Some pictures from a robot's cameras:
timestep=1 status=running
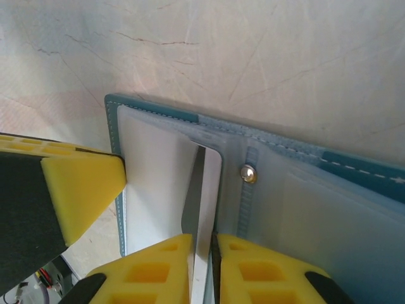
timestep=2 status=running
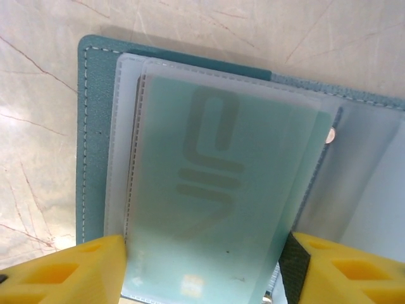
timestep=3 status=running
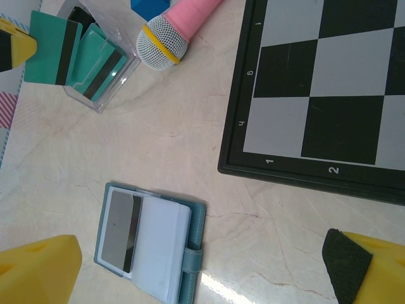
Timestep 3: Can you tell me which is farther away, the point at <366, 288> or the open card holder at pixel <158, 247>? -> the open card holder at pixel <158, 247>
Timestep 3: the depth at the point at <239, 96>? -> 19.1 centimetres
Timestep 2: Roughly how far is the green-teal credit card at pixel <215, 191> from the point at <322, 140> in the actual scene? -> 3.5 centimetres
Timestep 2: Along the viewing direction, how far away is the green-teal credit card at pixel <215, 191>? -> 7.9 centimetres
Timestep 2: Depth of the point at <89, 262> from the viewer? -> 6.8 centimetres
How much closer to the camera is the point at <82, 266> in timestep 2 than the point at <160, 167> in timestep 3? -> 21.6 centimetres
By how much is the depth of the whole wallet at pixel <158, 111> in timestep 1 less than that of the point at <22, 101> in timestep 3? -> 45.6 centimetres
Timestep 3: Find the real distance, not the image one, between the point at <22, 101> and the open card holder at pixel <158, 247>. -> 51.7 centimetres
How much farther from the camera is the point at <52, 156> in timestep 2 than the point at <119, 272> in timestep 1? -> 2.9 centimetres
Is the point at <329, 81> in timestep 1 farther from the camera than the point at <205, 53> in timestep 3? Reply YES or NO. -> NO
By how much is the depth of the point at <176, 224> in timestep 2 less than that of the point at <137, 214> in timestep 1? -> 4.4 centimetres
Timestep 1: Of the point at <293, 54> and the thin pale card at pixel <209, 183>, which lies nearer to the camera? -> the point at <293, 54>
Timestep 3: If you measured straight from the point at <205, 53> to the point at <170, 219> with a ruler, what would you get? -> 18.0 centimetres
